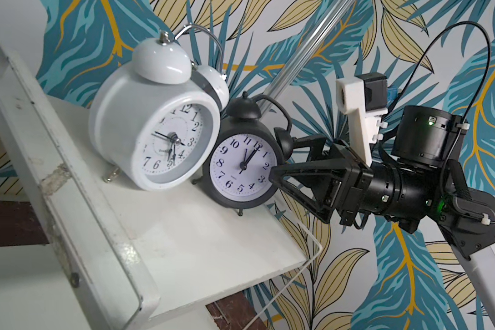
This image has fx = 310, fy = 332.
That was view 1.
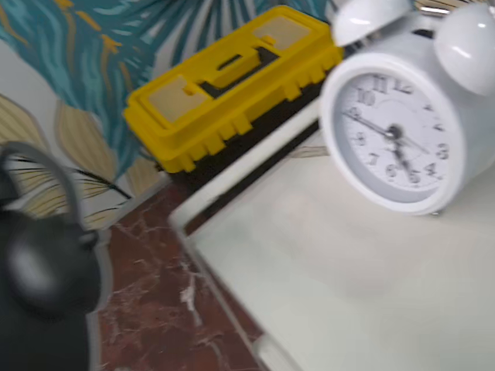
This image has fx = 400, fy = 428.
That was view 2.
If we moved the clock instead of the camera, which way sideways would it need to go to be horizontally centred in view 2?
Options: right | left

left

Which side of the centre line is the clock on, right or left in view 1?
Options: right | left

left

